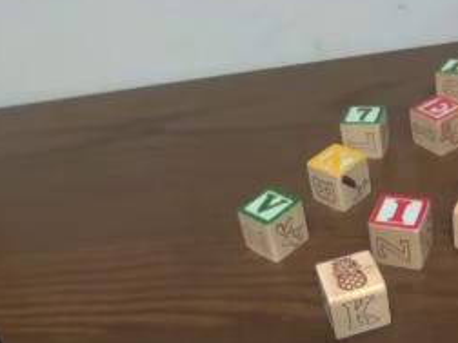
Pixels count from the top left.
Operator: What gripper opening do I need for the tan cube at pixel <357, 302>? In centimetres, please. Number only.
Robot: 3.1
